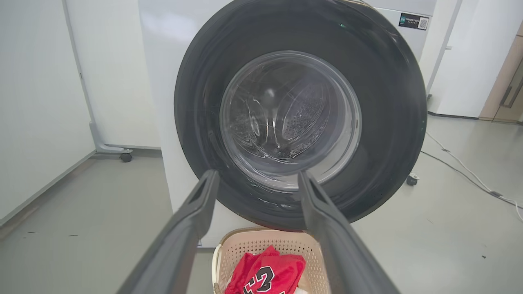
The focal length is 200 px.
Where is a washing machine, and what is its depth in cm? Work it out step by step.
Location: (287, 86)
Edge pixels: (158, 123), (425, 123)
Span in pixels = 425 − 158 = 267 px
True span ≈ 56.3 cm
Depth = focal length × true span / span in pixels = 200 × 56.3 / 267 = 42.2 cm
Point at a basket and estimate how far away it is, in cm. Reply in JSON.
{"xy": [251, 240], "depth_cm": 57.9}
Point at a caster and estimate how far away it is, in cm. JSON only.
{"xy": [126, 156], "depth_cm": 107.2}
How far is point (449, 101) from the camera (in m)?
2.883
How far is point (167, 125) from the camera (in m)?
0.501
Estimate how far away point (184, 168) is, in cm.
54.7
